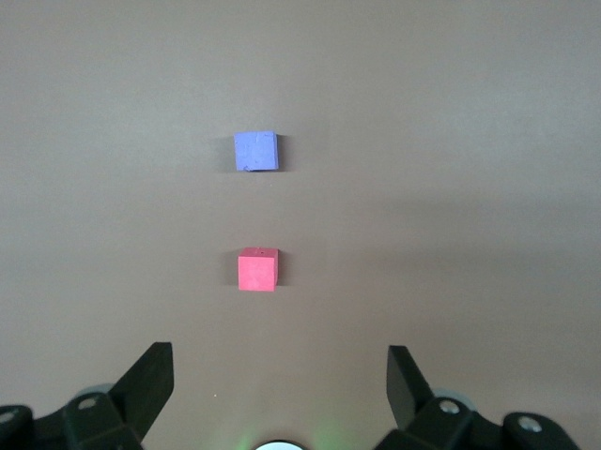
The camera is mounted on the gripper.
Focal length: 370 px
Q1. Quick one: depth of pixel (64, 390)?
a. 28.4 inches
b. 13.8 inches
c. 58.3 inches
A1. a

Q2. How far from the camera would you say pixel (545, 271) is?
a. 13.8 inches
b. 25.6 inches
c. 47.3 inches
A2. b

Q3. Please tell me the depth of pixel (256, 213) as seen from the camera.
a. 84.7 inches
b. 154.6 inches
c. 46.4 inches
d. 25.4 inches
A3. d

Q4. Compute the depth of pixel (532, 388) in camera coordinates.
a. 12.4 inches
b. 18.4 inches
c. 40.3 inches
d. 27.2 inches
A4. d

